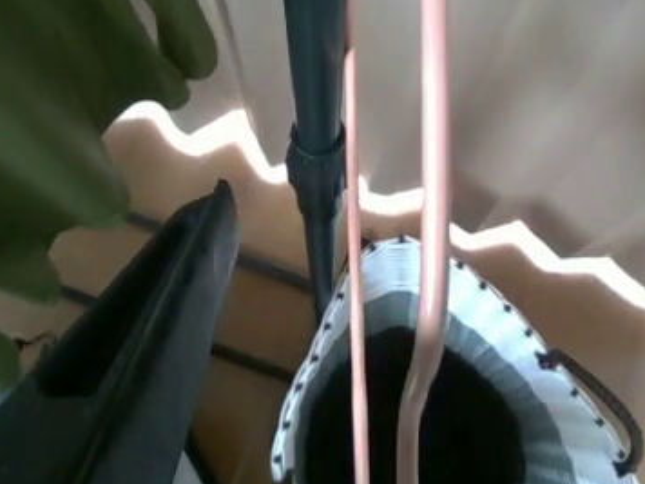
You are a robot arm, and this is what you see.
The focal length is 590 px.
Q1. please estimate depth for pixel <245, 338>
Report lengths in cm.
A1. 102.8 cm

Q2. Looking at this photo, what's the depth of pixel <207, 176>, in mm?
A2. 1078 mm

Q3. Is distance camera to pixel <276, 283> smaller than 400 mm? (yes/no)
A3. No

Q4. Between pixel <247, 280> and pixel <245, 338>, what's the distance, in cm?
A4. 10.0 cm

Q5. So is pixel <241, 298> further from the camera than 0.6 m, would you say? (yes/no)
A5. Yes

